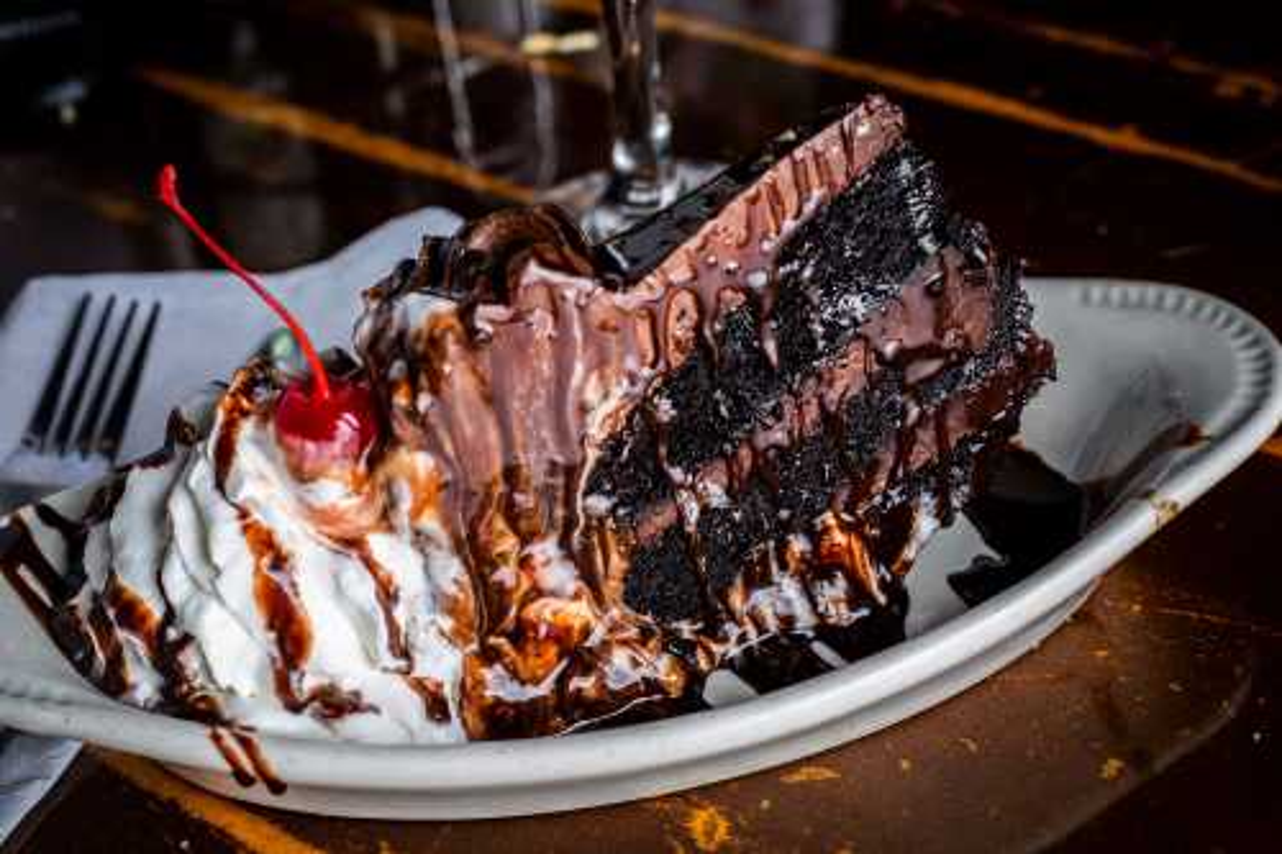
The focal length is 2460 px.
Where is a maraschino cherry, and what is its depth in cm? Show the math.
Position in the image: (301, 403)
Opposite edges: (165, 167), (352, 460)
Span in pixels = √((352 - 165)² + (460 - 167)²) = 348 px
Actual span ≈ 6.6 cm
Distance = focal length × actual span / span in pixels = 2460 × 6.6 / 348 = 46.7 cm
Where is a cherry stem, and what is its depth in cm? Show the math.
Position in the image: (244, 278)
Opposite edges: (160, 173), (329, 393)
Span in pixels = √((329 - 160)² + (393 - 173)²) = 277 px
Actual span ≈ 5.2 cm
Distance = focal length × actual span / span in pixels = 2460 × 5.2 / 277 = 46.2 cm
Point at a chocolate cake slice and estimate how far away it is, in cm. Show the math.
Position in the image: (701, 416)
Opposite edges: (455, 550), (998, 257)
Span in pixels = √((998 - 455)² + (550 - 257)²) = 617 px
Actual span ≈ 12.5 cm
Distance = focal length × actual span / span in pixels = 2460 × 12.5 / 617 = 49.8 cm
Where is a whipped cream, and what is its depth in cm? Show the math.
Position in the image: (273, 598)
Opposite edges: (103, 521), (457, 686)
Span in pixels = √((457 - 103)² + (686 - 521)²) = 391 px
Actual span ≈ 7.5 cm
Distance = focal length × actual span / span in pixels = 2460 × 7.5 / 391 = 47.2 cm
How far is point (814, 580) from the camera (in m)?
0.51
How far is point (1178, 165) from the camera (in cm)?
70.8
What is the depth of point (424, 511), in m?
0.47
